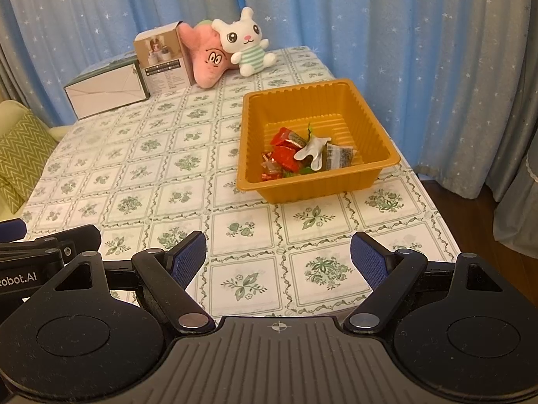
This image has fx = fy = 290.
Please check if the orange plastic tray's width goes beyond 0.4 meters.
no

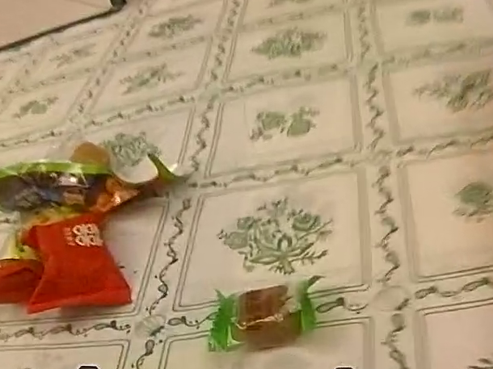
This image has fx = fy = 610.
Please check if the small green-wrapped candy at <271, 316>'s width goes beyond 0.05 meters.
no

